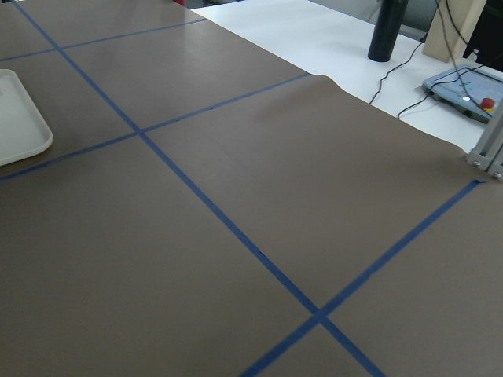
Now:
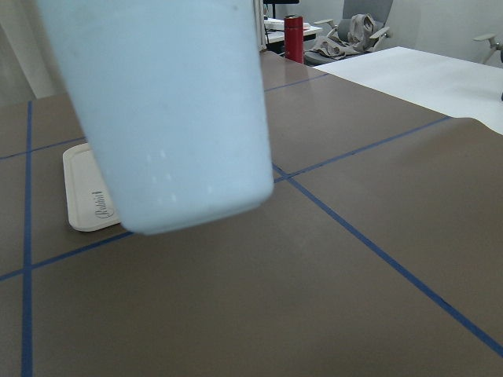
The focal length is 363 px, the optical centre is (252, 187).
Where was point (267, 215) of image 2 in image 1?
[111, 174]
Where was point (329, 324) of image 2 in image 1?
[152, 280]
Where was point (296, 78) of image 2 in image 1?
[171, 21]
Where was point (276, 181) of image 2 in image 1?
[128, 136]
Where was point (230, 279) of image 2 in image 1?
[59, 243]
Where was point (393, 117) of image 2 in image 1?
[258, 71]
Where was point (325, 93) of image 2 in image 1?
[198, 40]
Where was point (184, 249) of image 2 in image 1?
[12, 213]
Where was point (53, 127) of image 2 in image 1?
out of view
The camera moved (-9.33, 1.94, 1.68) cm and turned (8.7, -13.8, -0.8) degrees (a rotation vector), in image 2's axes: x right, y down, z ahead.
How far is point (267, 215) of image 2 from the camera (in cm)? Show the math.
Same point in image 1: (111, 174)
Lens distortion: small
Corrected for the turn = (111, 174) rotated by (-8.7, 13.8, 0.8) degrees = (204, 227)
Shift in x = 204 - 267 = -63 px
Pixels from centre = 204 - 252 = -48 px
Depth = (focal length * move right - pixels from centre * move ahead) / shift = (363 * (-9.33) - (-48) * 1.68) / (-63) = (-3386.79 - (-80.64)) / (-63) = -3306.15 / (-63) = 52.5 cm
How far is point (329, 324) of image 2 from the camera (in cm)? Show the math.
Same point in image 1: (152, 280)
Lens distortion: small
Corrected for the turn = (152, 280) rotated by (-8.7, 13.8, 0.8) degrees = (238, 336)
Shift in x = 238 - 329 = -91 px
Pixels from centre = 238 - 252 = -14 px
Depth = (focal length * move right - pixels from centre * move ahead) / shift = (363 * (-9.33) - (-14) * 1.68) / (-91) = (-3386.79 - (-23.52)) / (-91) = -3363.27 / (-91) = 37.0 cm
